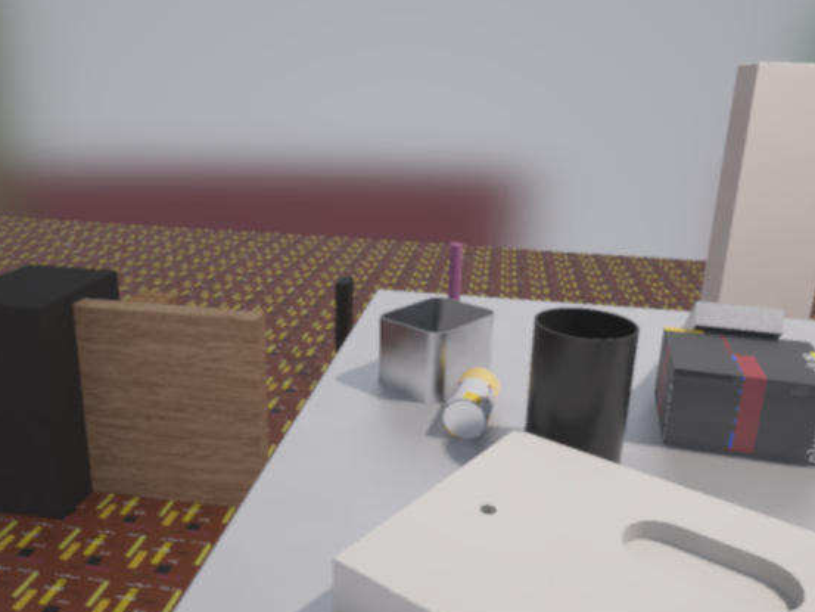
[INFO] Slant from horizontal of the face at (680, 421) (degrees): 90
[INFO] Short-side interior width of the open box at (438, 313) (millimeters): 52
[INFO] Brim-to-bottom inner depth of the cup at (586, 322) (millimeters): 73
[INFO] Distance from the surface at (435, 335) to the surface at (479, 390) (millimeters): 47
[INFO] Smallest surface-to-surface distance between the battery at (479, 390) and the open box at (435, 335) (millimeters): 6
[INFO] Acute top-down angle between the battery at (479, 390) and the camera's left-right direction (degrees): 75
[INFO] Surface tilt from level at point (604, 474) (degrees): 0
